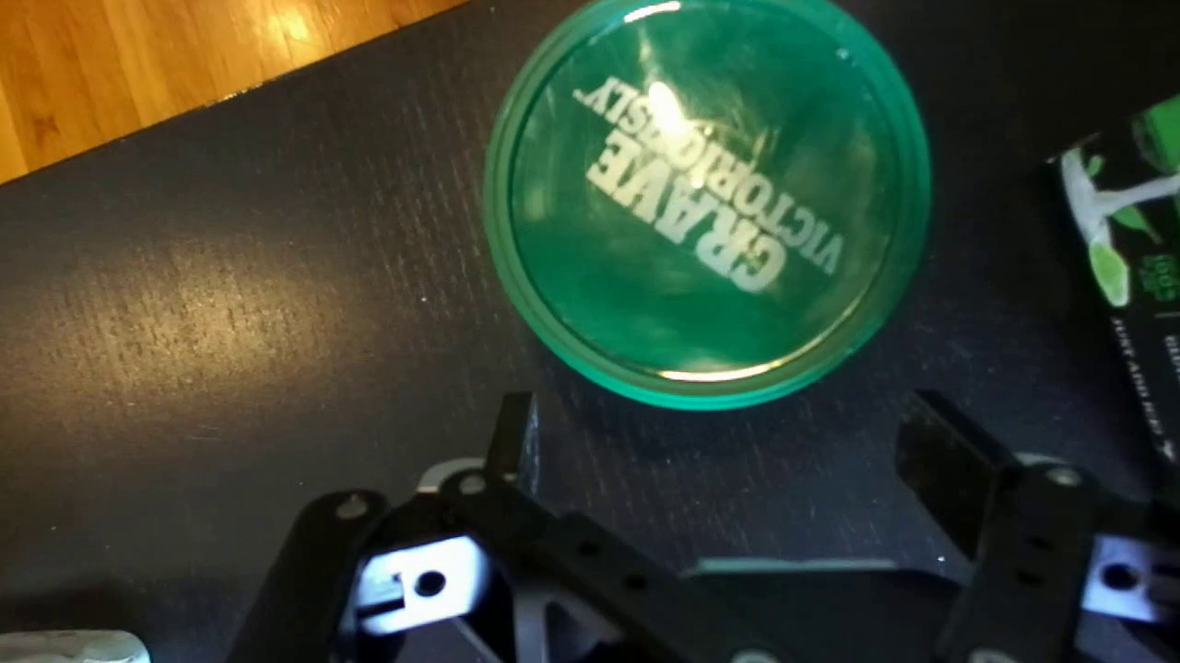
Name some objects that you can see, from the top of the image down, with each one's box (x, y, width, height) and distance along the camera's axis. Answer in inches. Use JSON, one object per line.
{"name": "green round plastic container", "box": [485, 0, 445, 410], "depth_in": 5.3}
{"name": "black and green box", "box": [1059, 97, 121, 373], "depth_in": 6.3}

